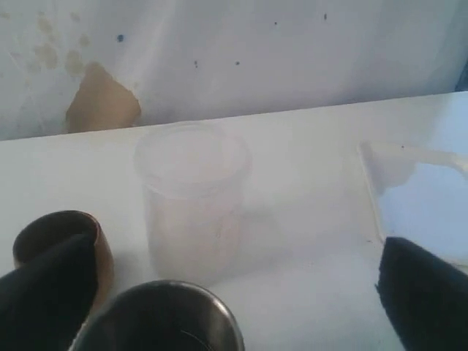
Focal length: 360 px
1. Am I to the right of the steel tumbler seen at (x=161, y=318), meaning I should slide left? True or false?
True.
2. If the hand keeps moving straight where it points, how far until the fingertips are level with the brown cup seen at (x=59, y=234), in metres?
0.193 m.
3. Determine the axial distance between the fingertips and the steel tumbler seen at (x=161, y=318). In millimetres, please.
87 mm.
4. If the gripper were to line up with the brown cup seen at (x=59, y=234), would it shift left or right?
Left.
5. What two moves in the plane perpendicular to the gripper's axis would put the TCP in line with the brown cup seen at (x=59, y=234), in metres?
0.164 m left, 0.113 m down.
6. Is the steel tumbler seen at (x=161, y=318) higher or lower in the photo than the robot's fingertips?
Lower.
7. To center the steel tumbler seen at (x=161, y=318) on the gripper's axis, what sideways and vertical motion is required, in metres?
0.049 m left, 0.111 m down.
